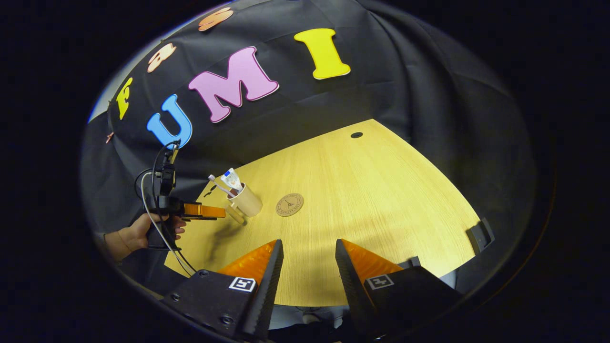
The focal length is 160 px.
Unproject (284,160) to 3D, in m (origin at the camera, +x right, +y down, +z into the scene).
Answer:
(-0.095, -0.080, 0.682)

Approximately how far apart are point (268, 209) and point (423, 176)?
1.442ft

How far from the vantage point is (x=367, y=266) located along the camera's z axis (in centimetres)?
8.6

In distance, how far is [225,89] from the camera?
509 millimetres

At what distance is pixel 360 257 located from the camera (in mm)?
101

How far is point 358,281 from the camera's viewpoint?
0.070m

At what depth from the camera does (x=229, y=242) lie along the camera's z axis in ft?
1.295

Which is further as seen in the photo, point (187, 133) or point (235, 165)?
point (235, 165)

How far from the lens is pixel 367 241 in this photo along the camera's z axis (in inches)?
9.43

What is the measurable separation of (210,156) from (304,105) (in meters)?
0.609

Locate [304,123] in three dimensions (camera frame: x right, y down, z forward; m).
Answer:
(-0.005, -0.283, 0.691)

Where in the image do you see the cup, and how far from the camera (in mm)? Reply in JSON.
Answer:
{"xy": [247, 202], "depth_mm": 431}

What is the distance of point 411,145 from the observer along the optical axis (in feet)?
2.014

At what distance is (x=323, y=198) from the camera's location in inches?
15.33

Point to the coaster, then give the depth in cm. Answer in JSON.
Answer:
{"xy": [289, 205], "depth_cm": 42.1}

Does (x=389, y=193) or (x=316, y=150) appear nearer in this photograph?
(x=389, y=193)

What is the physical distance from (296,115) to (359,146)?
0.337 meters

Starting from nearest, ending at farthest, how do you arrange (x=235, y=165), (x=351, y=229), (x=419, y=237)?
(x=419, y=237) < (x=351, y=229) < (x=235, y=165)

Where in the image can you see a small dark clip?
[480,235]

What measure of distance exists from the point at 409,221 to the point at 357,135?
46.5 cm
